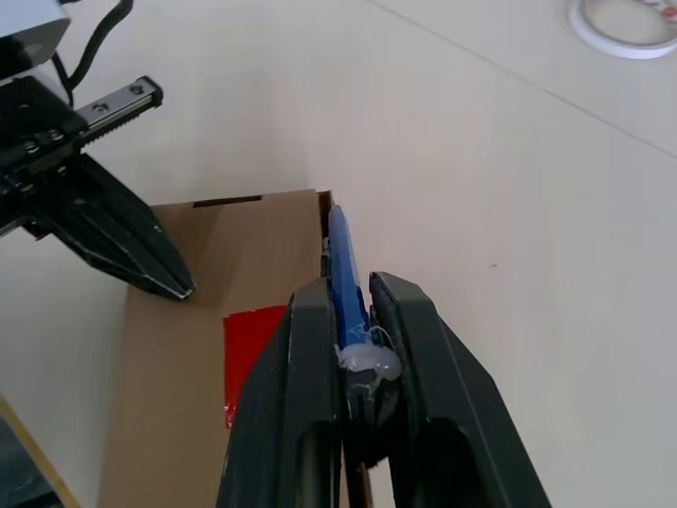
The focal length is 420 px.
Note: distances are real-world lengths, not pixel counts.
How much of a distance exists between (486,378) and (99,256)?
0.144 metres

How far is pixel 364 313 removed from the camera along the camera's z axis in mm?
82

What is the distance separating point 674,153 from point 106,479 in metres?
0.355

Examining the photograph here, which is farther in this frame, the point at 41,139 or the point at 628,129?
the point at 628,129

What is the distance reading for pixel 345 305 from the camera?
8.1cm

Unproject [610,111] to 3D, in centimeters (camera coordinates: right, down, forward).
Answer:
(19.6, -10.0, 28.9)

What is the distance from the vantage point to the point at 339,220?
0.123 metres

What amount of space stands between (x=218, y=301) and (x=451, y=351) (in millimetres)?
113

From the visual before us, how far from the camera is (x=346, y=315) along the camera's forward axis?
7.8 centimetres

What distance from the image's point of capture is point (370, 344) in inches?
2.80

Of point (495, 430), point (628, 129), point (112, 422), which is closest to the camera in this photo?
point (495, 430)

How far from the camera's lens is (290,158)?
273 mm

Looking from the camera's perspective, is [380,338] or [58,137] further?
[58,137]

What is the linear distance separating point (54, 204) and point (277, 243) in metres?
0.084

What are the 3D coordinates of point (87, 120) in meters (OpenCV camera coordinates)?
(-0.095, -0.052, 0.160)

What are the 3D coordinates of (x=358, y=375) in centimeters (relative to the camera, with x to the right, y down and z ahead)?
(0.4, 1.9, 6.4)

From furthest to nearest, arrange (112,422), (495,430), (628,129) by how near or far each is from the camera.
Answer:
(628,129) → (112,422) → (495,430)

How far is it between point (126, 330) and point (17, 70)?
9.8cm

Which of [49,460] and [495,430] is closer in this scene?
[495,430]

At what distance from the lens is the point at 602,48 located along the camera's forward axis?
1.032 ft

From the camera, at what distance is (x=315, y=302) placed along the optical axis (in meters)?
0.079

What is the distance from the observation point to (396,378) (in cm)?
6.4

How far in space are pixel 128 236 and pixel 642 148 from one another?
31.3 cm
